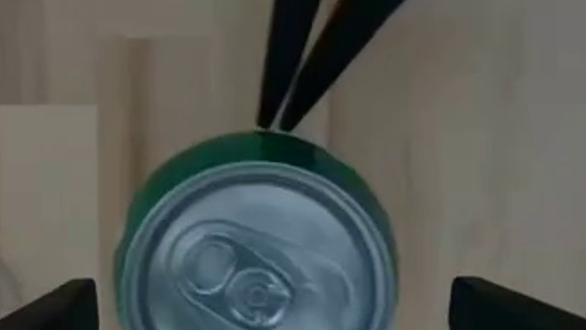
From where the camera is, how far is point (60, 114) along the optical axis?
0.229m

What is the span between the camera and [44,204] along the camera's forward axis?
0.230 m

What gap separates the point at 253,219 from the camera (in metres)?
0.113

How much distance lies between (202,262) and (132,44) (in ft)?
0.475

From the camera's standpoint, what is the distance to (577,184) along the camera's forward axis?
0.827 ft

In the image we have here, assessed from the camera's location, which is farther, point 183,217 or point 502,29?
point 502,29

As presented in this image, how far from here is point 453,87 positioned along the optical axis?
0.806 feet

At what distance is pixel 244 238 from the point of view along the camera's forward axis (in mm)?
113

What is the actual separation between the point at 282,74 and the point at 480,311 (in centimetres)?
7.8

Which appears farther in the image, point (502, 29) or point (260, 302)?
point (502, 29)

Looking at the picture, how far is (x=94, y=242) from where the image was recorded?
0.762ft

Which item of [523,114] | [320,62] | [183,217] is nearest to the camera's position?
[183,217]

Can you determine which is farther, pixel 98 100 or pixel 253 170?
pixel 98 100

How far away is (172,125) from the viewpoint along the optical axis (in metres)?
0.234

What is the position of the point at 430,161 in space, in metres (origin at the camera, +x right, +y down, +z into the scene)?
(0.054, -0.001, 0.246)

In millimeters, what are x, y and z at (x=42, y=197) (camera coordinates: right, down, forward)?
(-103, 13, 229)

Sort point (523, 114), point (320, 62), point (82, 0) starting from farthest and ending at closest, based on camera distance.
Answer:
point (523, 114) → point (82, 0) → point (320, 62)

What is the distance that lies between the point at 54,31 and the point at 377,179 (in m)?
0.143

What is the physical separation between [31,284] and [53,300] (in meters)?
0.161

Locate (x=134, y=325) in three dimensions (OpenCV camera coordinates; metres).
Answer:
(-0.031, 0.032, 0.111)

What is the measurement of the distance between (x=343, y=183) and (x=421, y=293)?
14.7cm

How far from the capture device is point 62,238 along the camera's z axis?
0.231m

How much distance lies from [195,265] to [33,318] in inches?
1.49
